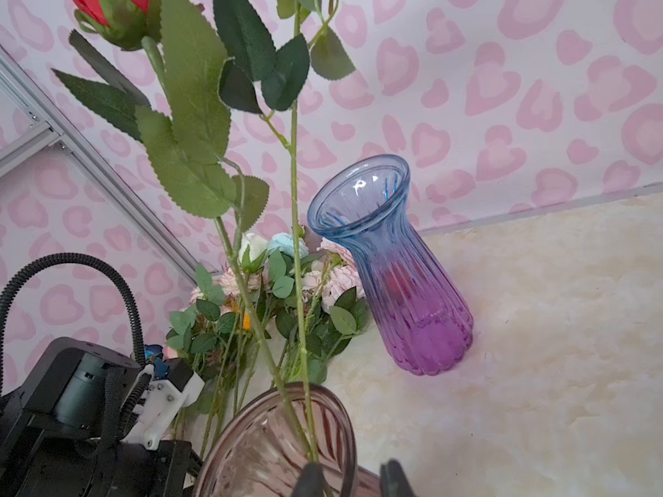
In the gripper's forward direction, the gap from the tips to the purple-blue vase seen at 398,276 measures 24cm.
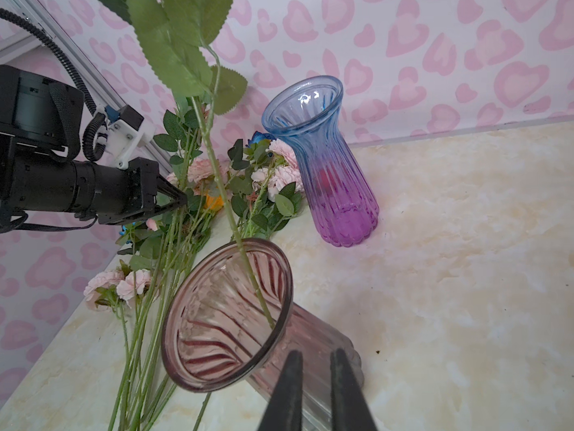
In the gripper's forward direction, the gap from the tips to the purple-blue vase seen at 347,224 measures 28cm.
